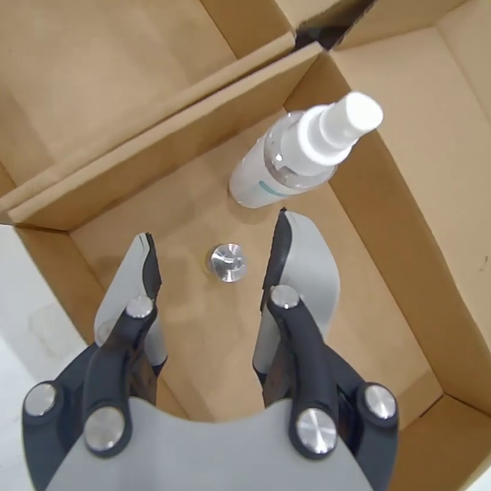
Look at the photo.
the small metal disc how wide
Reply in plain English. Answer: My estimate is 26 millimetres.
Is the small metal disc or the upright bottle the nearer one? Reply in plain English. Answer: It's the upright bottle.
